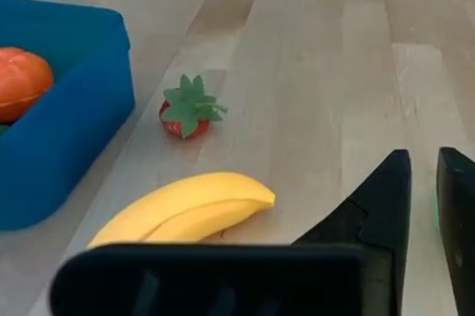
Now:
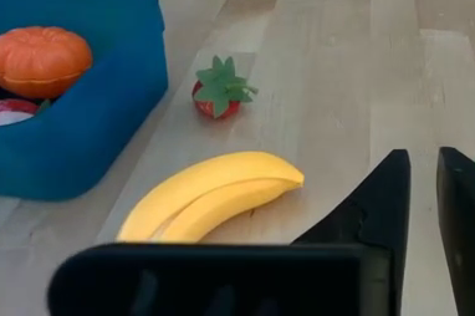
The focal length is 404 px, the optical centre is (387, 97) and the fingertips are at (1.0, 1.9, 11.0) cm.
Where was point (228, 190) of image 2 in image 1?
[197, 212]
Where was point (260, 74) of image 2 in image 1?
[230, 92]
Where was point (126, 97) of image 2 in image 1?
[88, 119]
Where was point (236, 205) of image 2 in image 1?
[206, 227]
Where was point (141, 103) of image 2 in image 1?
[104, 125]
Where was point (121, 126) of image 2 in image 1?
[83, 149]
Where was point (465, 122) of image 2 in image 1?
[437, 135]
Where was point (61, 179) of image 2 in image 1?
[19, 206]
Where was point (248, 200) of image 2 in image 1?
[217, 222]
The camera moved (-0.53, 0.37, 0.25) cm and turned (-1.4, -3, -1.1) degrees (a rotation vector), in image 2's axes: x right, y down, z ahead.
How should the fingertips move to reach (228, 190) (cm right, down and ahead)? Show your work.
Match in image 1: (197, 212)
Lens distortion: small
With the camera's turn undone = (197, 212) rotated by (1.4, 3, 1.1) degrees = (221, 196)
Disparity in x = 221 − 228 = -7 px, too small to triangulate
Estimated depth ≈ 19.6 cm
Right of the camera = (x − centre x) × depth ÷ focal length = (228 − 387) × 19.6 ÷ 404 = -7.7 cm
Down from the camera = (y − centre y) × depth ÷ focal length = (190 − 97) × 19.6 ÷ 404 = 4.5 cm
Offset = (right, down, depth) − fingertips = (-7.7, 4.5, 19.6) − (1.0, 1.9, 11.0) = (-8.7, 2.6, 8.6) cm
Between the fingers? no
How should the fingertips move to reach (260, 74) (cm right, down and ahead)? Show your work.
Match in image 1: (230, 92)
Lens distortion: small
With the camera's turn undone = (230, 92) rotated by (1.4, 3, 1.1) degrees = (254, 80)
Disparity in x = 254 − 260 = -6 px, too small to triangulate
Estimated depth ≈ 31.2 cm
Right of the camera = (x − centre x) × depth ÷ focal length = (260 − 387) × 31.2 ÷ 404 = -9.8 cm
Down from the camera = (y − centre y) × depth ÷ focal length = (74 − 97) × 31.2 ÷ 404 = -1.8 cm
Offset = (right, down, depth) − fingertips = (-9.8, -1.8, 31.2) − (1.0, 1.9, 11.0) = (-10.8, -3.7, 20.2) cm
Between the fingers? no
